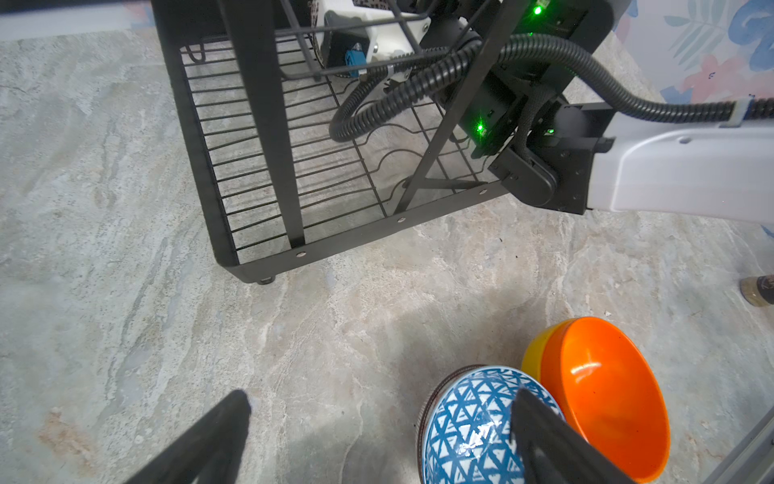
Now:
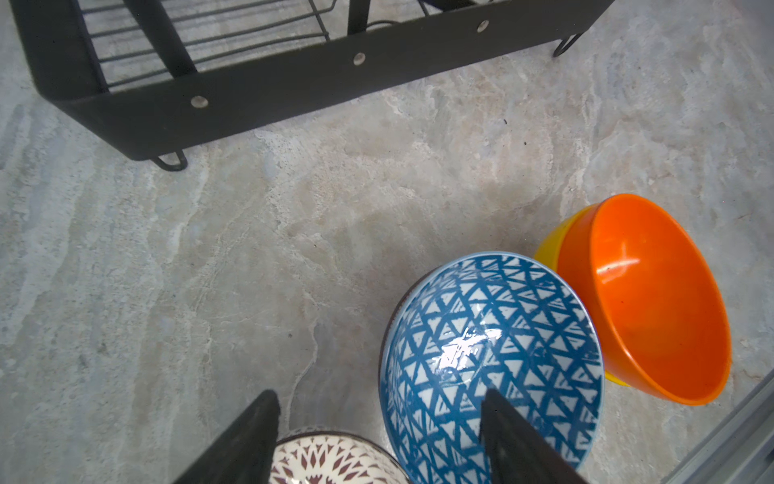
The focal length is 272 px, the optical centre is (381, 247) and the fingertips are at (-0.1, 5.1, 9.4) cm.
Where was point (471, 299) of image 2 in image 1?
[479, 391]
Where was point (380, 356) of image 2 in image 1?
[419, 441]
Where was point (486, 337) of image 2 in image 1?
[491, 421]
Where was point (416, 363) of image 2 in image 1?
[440, 440]
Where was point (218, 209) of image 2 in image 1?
[293, 312]
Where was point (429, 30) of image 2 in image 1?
[448, 200]
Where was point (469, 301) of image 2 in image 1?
[477, 392]
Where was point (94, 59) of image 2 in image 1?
[229, 230]
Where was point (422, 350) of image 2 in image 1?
[444, 430]
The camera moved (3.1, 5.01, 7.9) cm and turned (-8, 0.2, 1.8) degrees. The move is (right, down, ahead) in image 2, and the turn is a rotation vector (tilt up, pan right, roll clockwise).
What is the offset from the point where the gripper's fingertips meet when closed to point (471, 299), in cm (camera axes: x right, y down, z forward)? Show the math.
Match in image 1: (479, 391)
Lens distortion: small, but non-square pixels can throw off triangulation
Depth by eye ≈ 17.4 cm
Right of the camera ≈ 5.8 cm
Down from the camera ≈ 3.1 cm
From the fingertips = (right, down, depth) - fingertips = (5.8, 3.1, 17.4) - (-0.1, 5.1, 9.4) = (5.9, -2.0, 8.0) cm
Would the fingertips close on that exact spot? no
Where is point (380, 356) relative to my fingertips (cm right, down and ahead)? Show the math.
Match in image 1: (419, 441)
Lens distortion: small
With the camera's turn undone = (419, 441) rotated by (8, -0.2, -1.8) degrees = (420, 387)
Shift in x = 420 - 380 = 40 px
Pixels from centre = 420 - 381 = 39 px
Depth = (focal length × move right - pixels from centre × move ahead) / shift = (272 × 3.1 - 39 × 7.9) / 40 = (843.2 - 308.1) / 40 = 535.1 / 40 = 13.4 cm
Right of the camera ≈ 0.0 cm
Down from the camera ≈ 5.0 cm
From the fingertips = (right, down, depth) - fingertips = (0.0, 5.0, 13.4) - (-0.1, 5.1, 9.4) = (0.1, -0.1, 4.0) cm
Would the fingertips close on that exact spot? no
